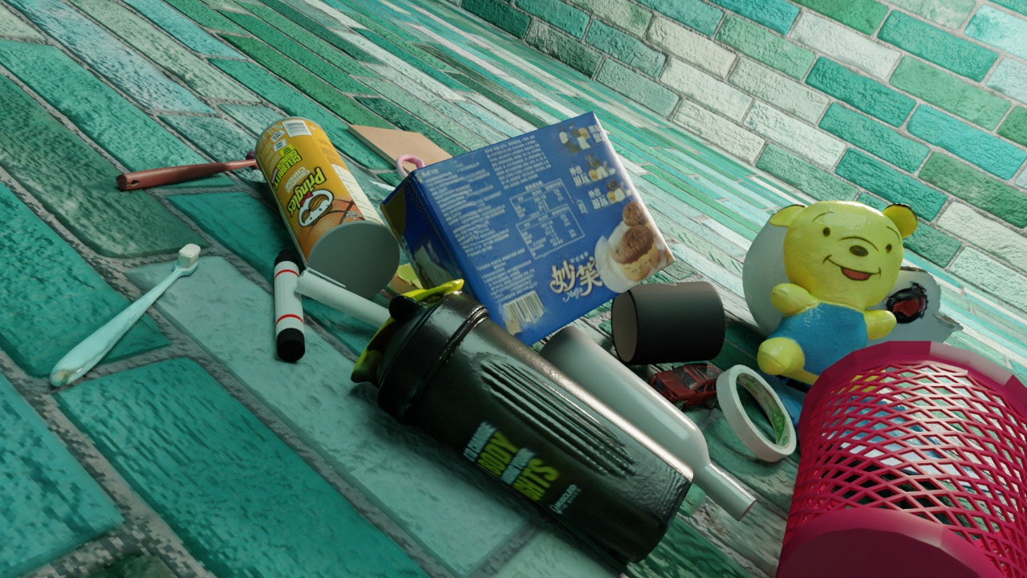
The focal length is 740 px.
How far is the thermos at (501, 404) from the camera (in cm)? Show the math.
Edges: (388, 310), (663, 538)
Physical size across the view: about 23.3 cm
Size in pixels = sqrt((663 - 388)^2 + (538 - 310)^2) = 357 px
Distance = focal length * physical size / size in pixels = 740 * 23.3 / 357 = 48.3 cm
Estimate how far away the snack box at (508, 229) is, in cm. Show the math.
Edges: (422, 286), (627, 172)
Physical size across the view: about 19.4 cm
Size in pixels = sqrt((627 - 422)^2 + (286 - 172)^2) = 235 px
Distance = focal length * physical size / size in pixels = 740 * 19.4 / 235 = 61.1 cm
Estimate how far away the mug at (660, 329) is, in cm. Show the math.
Edges: (611, 323), (725, 323)
Physical size across the view: about 11.4 cm
Size in pixels = 725 - 611 = 114 px
Distance = focal length * physical size / size in pixels = 740 * 11.4 / 114 = 74.0 cm
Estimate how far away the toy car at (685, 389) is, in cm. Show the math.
Edges: (649, 378), (722, 371)
Physical size across the view: about 7.0 cm
Size in pixels = sqrt((722 - 649)^2 + (378 - 371)^2) = 73 px
Distance = focal length * physical size / size in pixels = 740 * 7.0 / 73 = 71.0 cm
